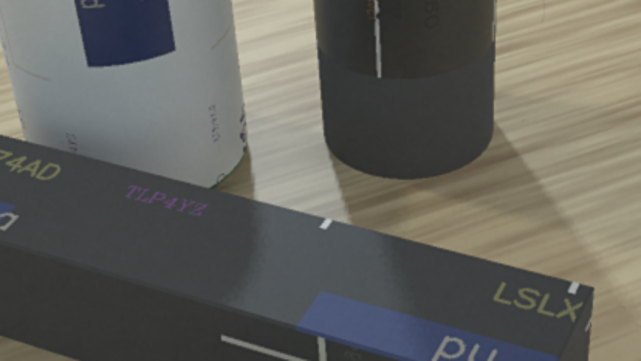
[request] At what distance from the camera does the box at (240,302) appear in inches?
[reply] 13.5 inches
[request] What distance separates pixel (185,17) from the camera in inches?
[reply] 15.8 inches
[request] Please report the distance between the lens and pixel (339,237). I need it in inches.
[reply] 14.2 inches
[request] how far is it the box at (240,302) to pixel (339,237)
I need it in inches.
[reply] 1.4 inches
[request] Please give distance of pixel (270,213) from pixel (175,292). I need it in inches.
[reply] 1.5 inches
